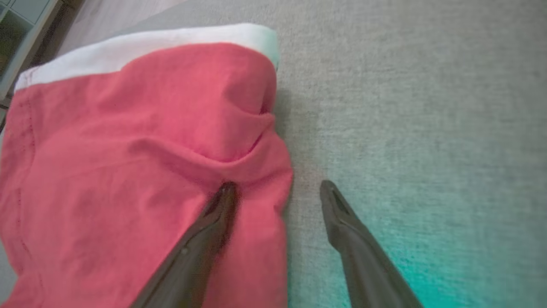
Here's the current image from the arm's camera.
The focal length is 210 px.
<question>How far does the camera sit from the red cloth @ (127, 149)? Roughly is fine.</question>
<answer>approx. 10 centimetres</answer>
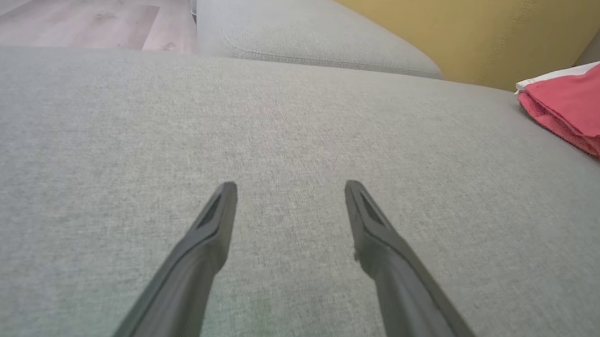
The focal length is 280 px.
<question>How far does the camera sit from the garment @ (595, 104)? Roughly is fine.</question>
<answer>approx. 33 centimetres</answer>
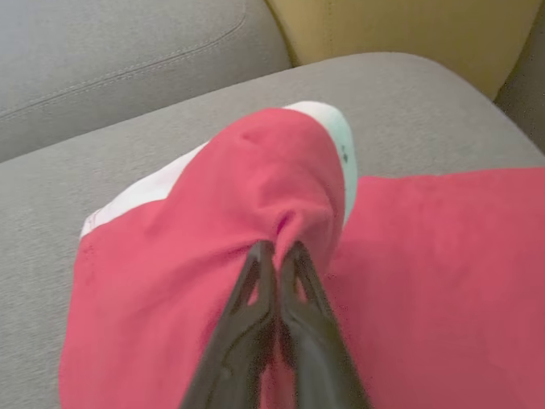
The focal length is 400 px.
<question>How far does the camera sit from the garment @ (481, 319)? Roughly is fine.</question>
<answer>approx. 17 centimetres</answer>
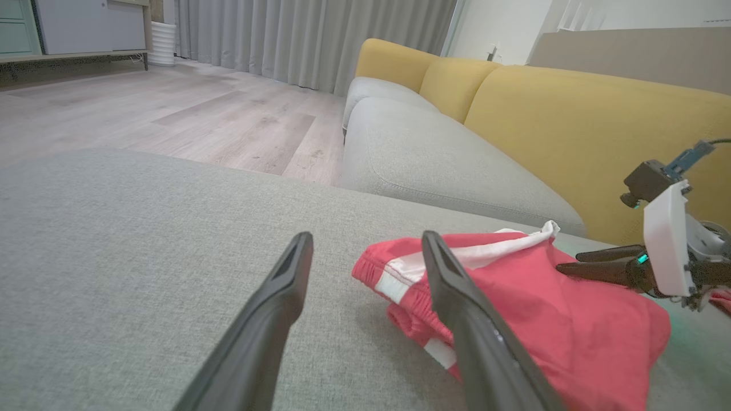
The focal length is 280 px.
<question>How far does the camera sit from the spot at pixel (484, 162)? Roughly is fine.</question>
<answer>approx. 74 centimetres</answer>
